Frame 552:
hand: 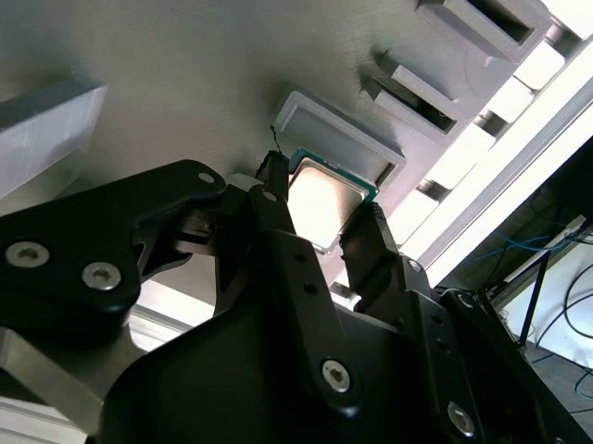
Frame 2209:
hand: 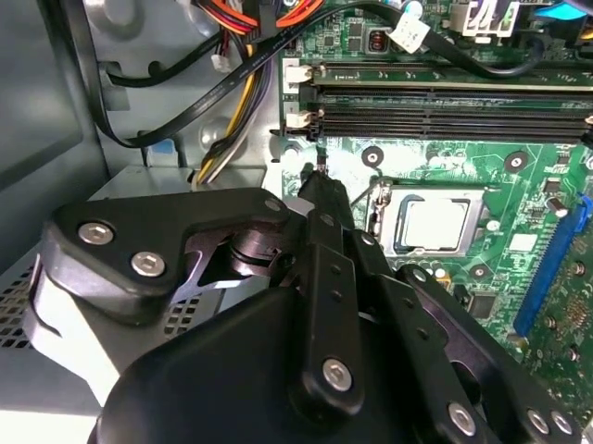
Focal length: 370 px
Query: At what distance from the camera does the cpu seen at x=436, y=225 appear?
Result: 21.1 cm
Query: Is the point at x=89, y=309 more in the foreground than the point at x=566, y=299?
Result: yes
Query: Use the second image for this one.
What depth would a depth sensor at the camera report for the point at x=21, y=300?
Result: 12.8 cm
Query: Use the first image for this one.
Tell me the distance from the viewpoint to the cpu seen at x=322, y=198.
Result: 14.6 cm
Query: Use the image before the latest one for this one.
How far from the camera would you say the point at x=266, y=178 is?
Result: 12.7 cm
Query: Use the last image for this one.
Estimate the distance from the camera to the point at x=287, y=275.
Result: 10.6 cm
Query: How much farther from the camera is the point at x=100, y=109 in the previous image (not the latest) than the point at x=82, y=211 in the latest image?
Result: 8.2 cm
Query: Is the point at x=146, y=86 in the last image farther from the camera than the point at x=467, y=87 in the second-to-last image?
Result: yes
